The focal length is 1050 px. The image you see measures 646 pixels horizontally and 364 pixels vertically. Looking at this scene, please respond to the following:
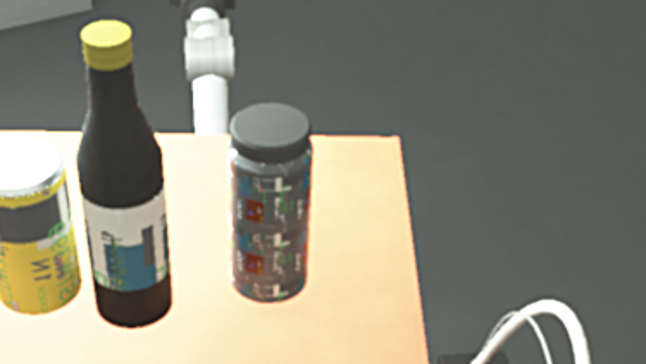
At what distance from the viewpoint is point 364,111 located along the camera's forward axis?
6.731 ft

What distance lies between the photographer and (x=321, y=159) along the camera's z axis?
0.945 meters

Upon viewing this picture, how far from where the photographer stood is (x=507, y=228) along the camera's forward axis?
1.789 metres

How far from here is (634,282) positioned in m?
1.697

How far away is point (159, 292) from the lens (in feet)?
2.489

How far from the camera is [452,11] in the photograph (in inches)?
93.55

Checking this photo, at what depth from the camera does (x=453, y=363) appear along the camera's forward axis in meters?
1.372
